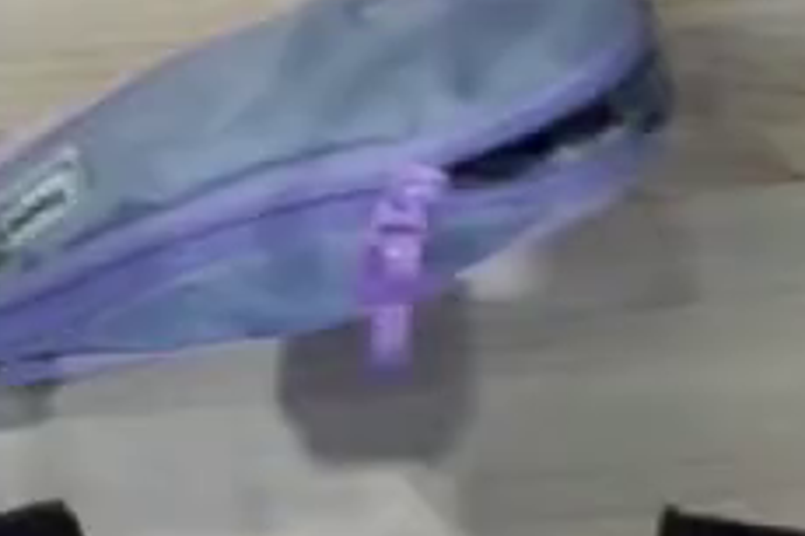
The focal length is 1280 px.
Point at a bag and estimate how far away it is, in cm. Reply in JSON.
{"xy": [274, 124], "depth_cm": 29.0}
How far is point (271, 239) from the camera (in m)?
0.294
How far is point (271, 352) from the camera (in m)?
0.387
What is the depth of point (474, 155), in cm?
28.4
